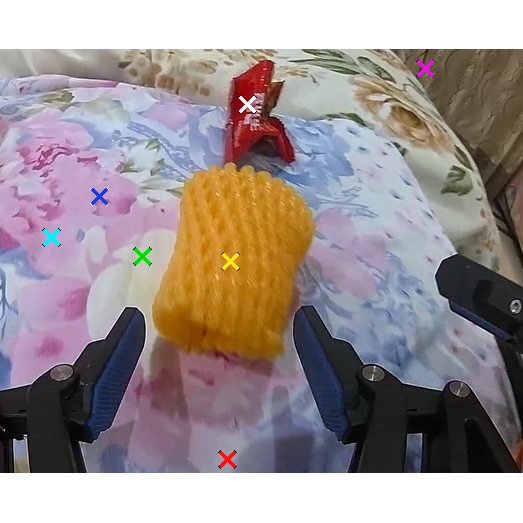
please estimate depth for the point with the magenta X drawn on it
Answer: 1.142 m.
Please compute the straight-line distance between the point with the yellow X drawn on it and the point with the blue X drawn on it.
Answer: 0.108 m.
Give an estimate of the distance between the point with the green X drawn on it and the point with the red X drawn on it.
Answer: 0.109 m.
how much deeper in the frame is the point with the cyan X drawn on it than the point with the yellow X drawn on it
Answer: 0.028 m.
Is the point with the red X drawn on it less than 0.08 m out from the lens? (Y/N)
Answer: N.
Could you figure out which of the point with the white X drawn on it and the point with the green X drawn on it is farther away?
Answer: The point with the white X drawn on it.
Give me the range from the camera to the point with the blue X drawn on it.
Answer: 0.168 m.
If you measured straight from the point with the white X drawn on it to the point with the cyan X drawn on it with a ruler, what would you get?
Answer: 0.153 m.
